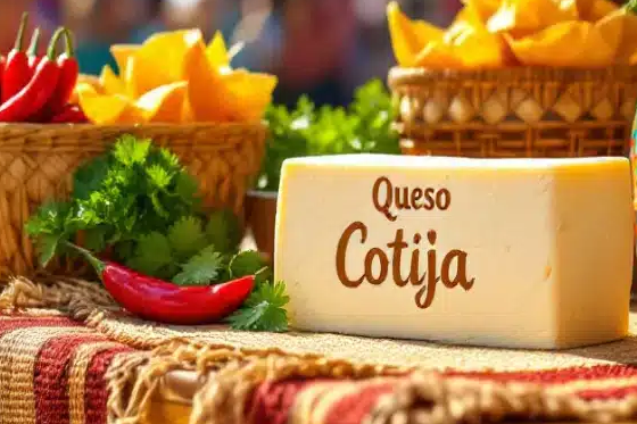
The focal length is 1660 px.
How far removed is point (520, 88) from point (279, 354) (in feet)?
1.92

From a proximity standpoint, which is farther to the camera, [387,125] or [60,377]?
[387,125]

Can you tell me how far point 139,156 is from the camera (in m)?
1.80

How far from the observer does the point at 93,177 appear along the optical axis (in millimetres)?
1832

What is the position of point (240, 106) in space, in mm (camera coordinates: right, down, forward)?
(-93, -127, 1984)

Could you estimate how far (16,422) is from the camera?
1.54 meters

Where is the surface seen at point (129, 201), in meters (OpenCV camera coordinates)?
(-0.21, -0.01, 1.80)

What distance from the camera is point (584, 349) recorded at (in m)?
1.53

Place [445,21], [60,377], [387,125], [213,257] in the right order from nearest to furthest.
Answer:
[60,377] → [213,257] → [387,125] → [445,21]

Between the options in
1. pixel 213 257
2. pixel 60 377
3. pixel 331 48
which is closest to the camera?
pixel 60 377

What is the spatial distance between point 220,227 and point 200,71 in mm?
203

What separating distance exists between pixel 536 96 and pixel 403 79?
17 cm

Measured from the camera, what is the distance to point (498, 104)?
185cm

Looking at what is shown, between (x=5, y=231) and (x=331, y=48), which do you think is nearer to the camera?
(x=5, y=231)

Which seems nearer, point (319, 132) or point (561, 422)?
point (561, 422)

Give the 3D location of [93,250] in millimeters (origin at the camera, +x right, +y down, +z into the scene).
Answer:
(-247, 42, 1826)

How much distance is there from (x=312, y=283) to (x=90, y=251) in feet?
0.99

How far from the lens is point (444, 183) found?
5.16ft

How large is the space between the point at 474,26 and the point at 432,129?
0.13m

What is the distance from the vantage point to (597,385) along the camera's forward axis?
1.30 metres

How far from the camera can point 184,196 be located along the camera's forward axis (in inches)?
72.2

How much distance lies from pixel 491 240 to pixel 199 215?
45cm

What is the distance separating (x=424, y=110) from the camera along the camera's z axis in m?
1.92
